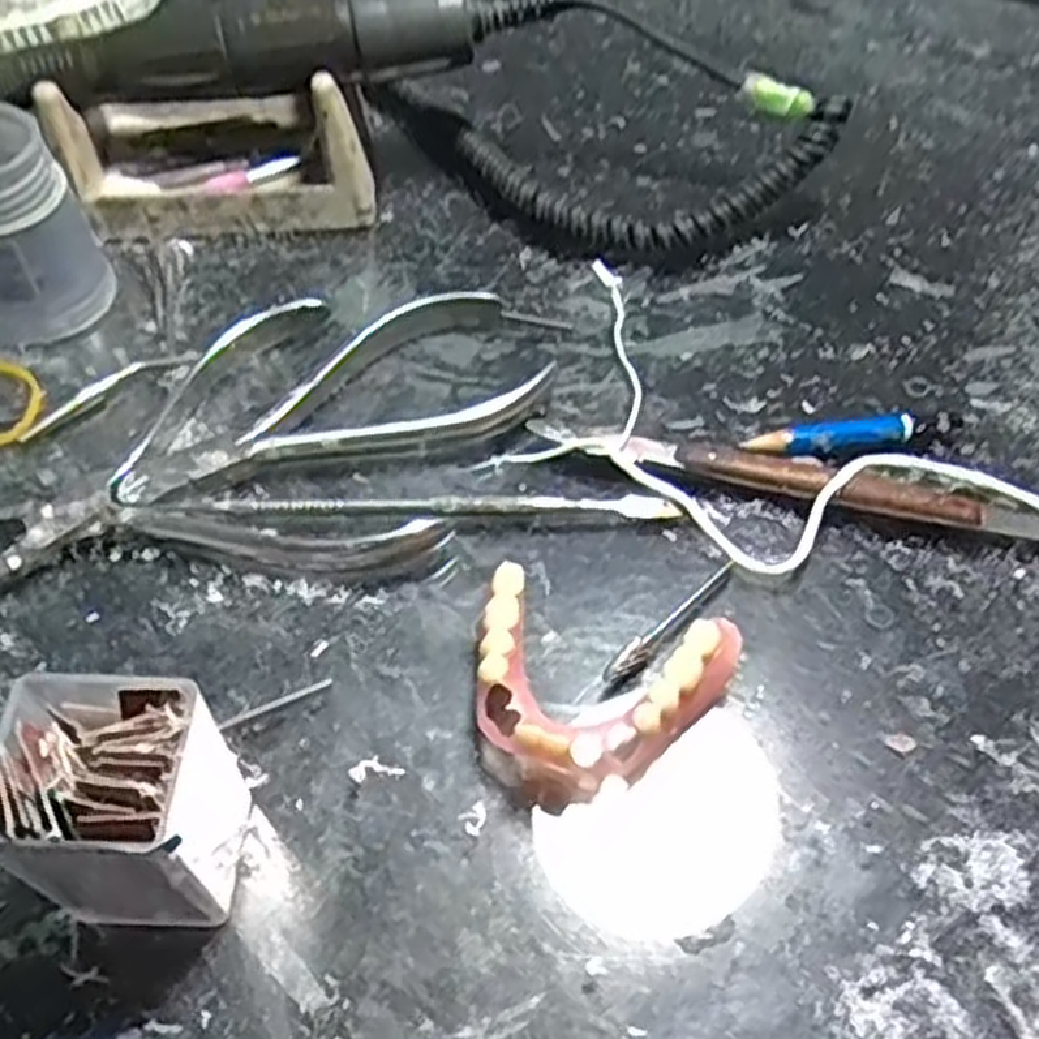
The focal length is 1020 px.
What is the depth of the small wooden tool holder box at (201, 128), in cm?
33.2
